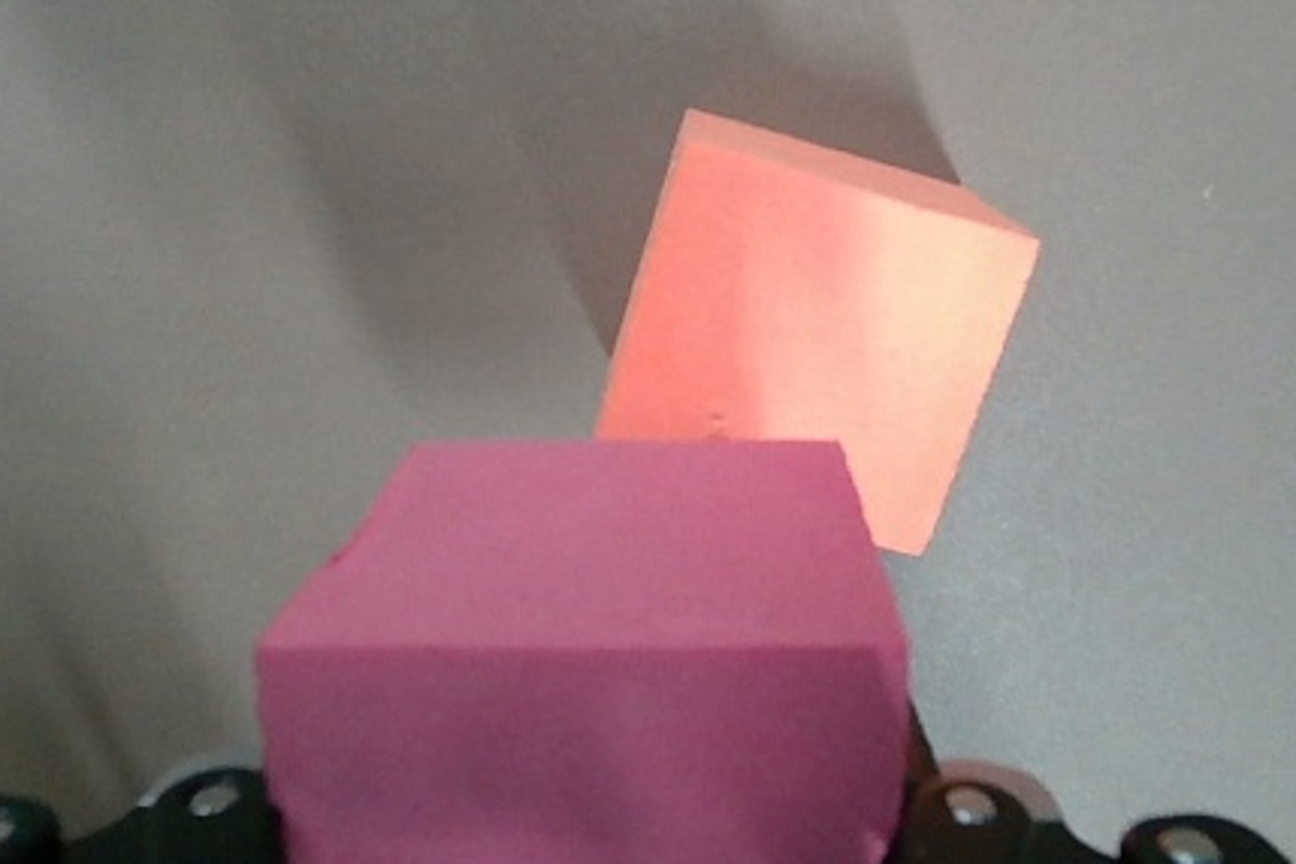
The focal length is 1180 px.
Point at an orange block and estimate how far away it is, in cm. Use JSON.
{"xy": [826, 297], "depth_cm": 19.4}
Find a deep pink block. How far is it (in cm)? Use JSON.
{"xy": [584, 711], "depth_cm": 10.7}
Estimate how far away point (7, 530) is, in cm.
26.5
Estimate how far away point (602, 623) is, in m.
0.111
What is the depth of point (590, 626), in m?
0.110
